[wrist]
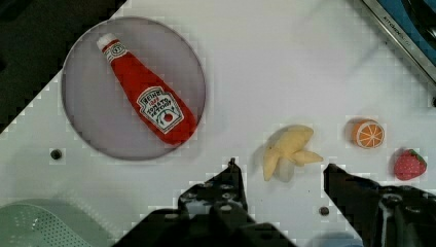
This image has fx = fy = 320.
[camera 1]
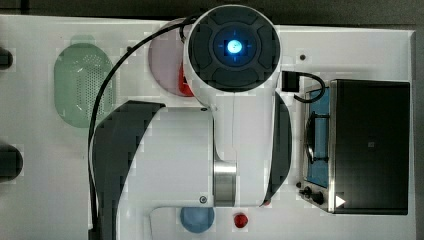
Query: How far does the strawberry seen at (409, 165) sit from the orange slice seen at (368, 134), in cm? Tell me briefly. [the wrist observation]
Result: Best guess: 9.2 centimeters.
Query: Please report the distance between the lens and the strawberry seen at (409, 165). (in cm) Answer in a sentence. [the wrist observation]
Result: It's 55.0 centimeters away.
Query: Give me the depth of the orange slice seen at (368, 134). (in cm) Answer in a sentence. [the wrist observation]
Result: It's roughly 54.4 centimeters from the lens.
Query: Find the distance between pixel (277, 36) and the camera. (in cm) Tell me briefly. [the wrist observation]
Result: Looks like 55.9 centimeters.
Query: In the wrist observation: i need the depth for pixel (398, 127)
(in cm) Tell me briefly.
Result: Close to 56.4 centimeters.
